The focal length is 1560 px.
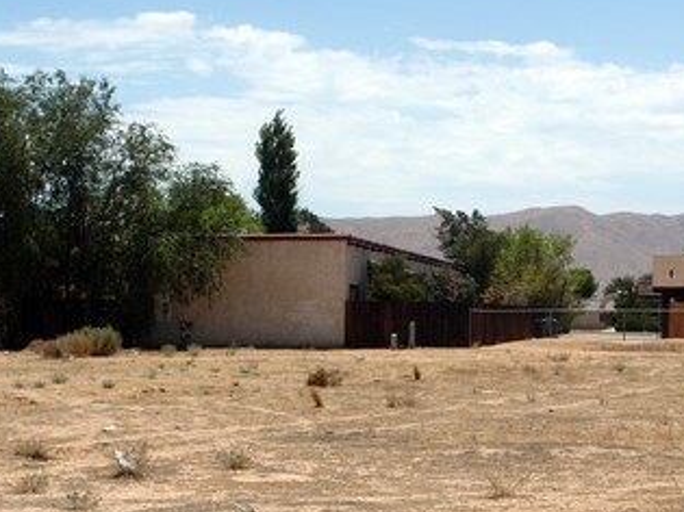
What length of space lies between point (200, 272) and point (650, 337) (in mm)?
27044

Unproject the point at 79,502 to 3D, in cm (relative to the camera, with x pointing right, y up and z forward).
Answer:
(-273, -257, 1657)

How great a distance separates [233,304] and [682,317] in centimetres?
1989

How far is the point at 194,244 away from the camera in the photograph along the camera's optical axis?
61891mm

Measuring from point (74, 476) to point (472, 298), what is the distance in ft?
201

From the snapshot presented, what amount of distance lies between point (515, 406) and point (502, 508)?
13.3 m

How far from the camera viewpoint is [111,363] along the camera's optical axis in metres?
45.8

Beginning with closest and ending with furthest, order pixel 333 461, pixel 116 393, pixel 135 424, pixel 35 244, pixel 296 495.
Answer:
1. pixel 296 495
2. pixel 333 461
3. pixel 135 424
4. pixel 116 393
5. pixel 35 244

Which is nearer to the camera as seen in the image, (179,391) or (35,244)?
(179,391)

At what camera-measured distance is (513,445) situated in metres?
22.7

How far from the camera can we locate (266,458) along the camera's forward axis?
21212 mm

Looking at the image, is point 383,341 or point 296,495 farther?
point 383,341

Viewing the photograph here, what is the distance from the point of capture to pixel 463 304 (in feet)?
216

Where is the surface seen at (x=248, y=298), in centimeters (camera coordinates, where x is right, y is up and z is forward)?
(-374, -171, 6349)

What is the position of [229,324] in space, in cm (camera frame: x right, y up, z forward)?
(-453, -276, 6356)

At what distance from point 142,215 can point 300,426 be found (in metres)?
38.0

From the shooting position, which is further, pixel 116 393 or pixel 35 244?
pixel 35 244

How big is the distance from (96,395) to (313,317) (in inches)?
1199

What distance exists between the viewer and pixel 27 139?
62.6m

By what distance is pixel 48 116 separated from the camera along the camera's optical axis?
63284 mm

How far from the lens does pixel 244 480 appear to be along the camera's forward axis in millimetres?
19014

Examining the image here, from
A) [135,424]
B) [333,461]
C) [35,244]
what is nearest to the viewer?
[333,461]

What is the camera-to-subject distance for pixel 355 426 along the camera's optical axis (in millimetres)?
25854
